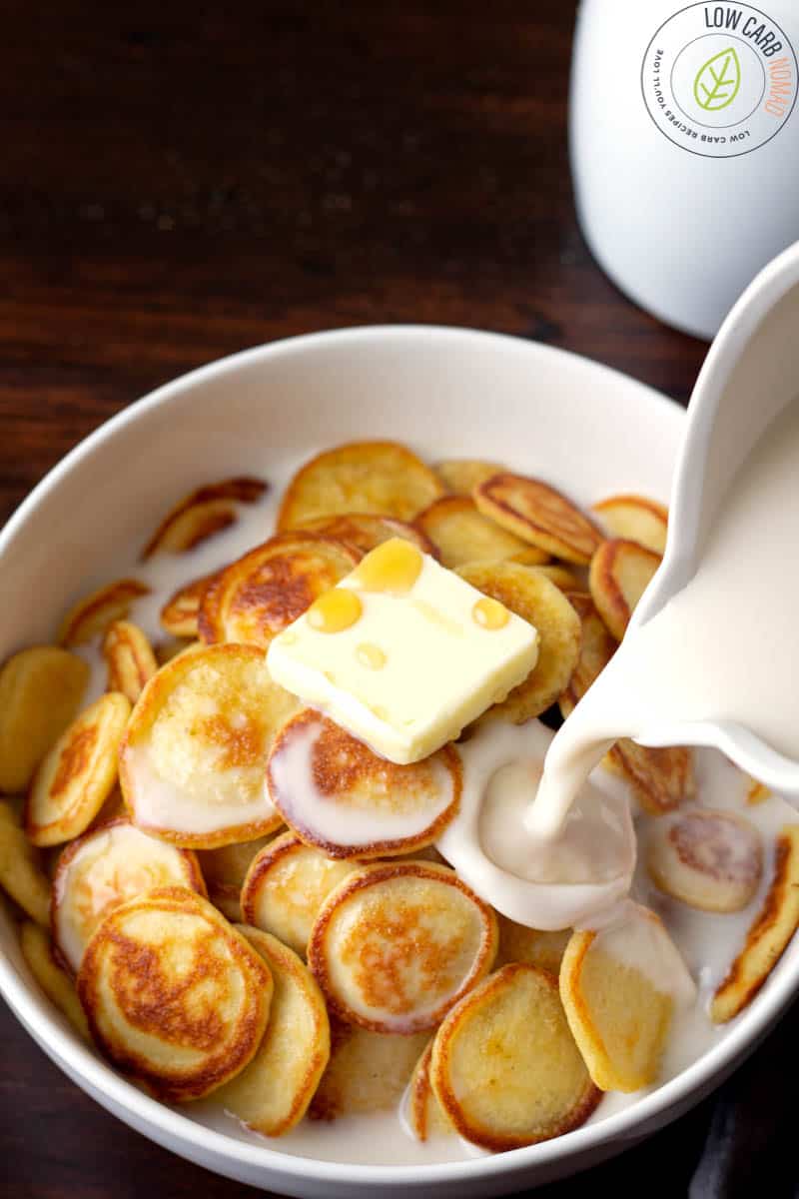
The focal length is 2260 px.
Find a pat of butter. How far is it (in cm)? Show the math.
Location: (403, 653)
Endpoints: (268, 655), (535, 648)
Size in the image = √((535 − 268)² + (655 − 648)²) = 267 px
True size ≈ 4.2 cm
Distance from the camera = focal length × true size / size in the image = 2260 × 4.2 / 267 = 35.6 cm
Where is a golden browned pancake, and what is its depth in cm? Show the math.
Location: (174, 993)
Endpoints: (133, 899), (215, 1089)
Size in the image = √((215 − 133)² + (1089 − 899)²) = 207 px
True size ≈ 3.1 cm
Distance from the camera = focal length × true size / size in the image = 2260 × 3.1 / 207 = 33.8 cm
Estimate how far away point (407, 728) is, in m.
0.340
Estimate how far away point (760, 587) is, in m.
0.311
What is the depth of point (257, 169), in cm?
44.9
